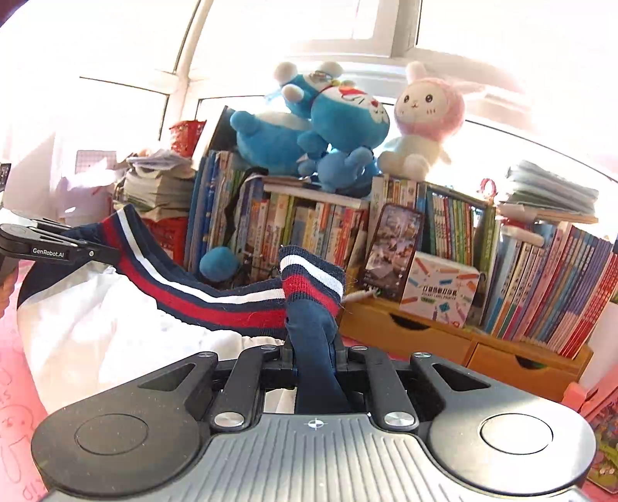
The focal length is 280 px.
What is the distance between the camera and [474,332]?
426 mm

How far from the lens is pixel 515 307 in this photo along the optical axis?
400 millimetres

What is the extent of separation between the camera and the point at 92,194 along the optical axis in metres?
0.647

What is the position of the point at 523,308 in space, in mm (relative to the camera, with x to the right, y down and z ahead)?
(354, 72, 398)

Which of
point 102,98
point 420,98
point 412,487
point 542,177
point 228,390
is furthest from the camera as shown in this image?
point 102,98

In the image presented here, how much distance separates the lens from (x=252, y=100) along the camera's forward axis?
74.2cm

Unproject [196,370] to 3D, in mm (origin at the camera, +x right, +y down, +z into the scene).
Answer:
(-35, 31, 76)

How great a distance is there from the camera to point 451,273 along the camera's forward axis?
0.423 m

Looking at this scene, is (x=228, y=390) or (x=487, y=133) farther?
(x=487, y=133)

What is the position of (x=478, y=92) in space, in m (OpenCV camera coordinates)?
(0.343, -0.366, 0.458)

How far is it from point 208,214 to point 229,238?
2.98 inches

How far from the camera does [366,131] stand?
47.1 cm

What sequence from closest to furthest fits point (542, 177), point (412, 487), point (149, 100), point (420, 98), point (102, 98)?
point (412, 487) → point (542, 177) → point (420, 98) → point (102, 98) → point (149, 100)

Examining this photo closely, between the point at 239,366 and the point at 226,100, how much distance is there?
3.079ft

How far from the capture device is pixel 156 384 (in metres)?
0.069

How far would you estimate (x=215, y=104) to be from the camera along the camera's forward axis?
31.86 inches

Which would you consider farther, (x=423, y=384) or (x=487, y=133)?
(x=487, y=133)

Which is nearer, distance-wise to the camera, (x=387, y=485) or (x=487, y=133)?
(x=387, y=485)

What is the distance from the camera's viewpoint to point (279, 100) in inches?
23.03

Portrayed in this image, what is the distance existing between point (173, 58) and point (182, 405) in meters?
1.115

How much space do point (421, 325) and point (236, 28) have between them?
3.261 ft

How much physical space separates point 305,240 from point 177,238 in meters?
0.294

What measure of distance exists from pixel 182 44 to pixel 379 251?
996mm
